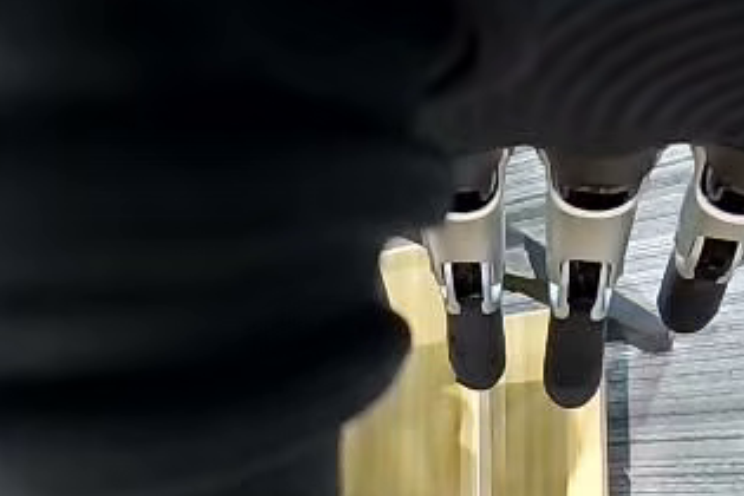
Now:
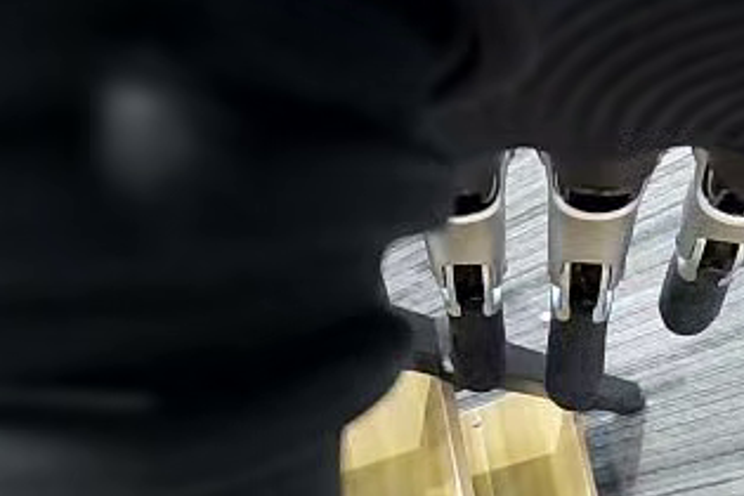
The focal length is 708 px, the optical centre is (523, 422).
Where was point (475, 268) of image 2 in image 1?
on the gripper
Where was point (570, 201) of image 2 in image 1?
on the gripper
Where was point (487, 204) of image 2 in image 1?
on the gripper
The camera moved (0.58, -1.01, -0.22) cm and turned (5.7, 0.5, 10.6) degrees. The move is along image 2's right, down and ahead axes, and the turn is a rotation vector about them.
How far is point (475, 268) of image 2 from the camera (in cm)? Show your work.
In image 1: it moves with the camera, so can't triangulate
Depth by eye ≈ 13.5 cm
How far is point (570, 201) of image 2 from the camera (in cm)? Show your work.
In image 1: it moves with the camera, so can't triangulate
Depth by eye ≈ 12.6 cm
